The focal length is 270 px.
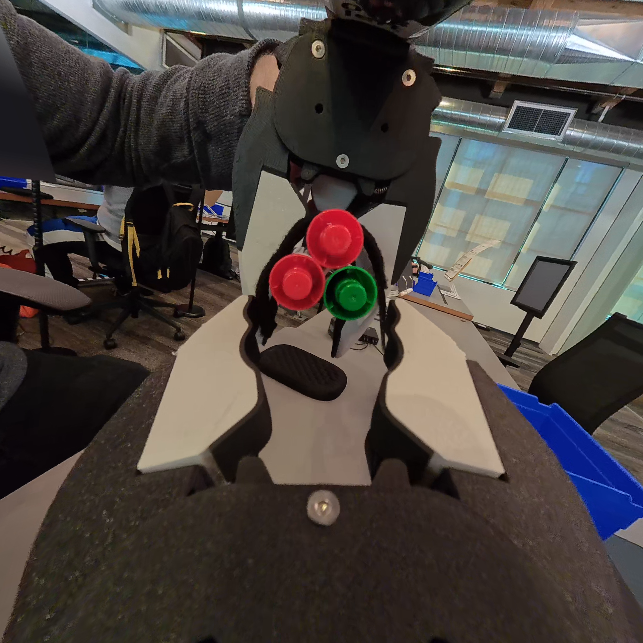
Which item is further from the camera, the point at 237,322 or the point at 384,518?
the point at 237,322

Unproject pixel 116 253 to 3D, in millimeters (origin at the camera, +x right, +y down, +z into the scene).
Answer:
(-1135, -379, 1495)

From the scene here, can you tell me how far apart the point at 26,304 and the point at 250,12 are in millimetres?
3969

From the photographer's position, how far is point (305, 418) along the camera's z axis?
0.437 meters

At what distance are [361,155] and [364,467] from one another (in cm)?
37.8

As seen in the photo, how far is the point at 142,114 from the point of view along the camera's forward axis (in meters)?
0.260

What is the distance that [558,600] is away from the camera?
40mm

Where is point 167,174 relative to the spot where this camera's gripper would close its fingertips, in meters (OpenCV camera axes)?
(-0.172, -0.152, 0.157)

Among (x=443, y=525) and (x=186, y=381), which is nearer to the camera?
(x=443, y=525)

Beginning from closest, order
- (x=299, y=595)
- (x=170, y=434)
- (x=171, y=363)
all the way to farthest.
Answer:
(x=299, y=595) → (x=170, y=434) → (x=171, y=363)

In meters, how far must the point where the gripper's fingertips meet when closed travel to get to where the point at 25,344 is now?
2.094

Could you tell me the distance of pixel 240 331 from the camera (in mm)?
99

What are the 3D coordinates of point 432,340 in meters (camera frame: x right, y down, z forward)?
(0.040, 0.007, 0.097)

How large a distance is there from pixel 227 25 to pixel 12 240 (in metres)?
3.263

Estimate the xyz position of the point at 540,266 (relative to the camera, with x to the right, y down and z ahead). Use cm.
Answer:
(127.8, -32.2, 157.5)

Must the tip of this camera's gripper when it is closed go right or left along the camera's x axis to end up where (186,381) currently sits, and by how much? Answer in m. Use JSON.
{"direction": "left", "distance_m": 0.040}

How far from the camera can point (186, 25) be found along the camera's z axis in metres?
3.198

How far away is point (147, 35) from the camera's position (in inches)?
149.94

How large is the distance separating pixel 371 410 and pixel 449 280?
81.21 inches

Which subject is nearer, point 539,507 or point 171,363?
point 539,507

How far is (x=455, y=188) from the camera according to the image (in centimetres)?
448.4

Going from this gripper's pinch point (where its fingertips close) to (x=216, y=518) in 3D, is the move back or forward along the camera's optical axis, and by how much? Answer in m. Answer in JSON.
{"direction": "back", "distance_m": 0.096}

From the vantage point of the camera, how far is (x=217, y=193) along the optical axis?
2.708 m

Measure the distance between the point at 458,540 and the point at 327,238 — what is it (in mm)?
79

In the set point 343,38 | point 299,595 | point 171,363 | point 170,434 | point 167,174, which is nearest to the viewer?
point 299,595

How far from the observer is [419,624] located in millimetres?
38

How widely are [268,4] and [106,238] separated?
10.169 feet
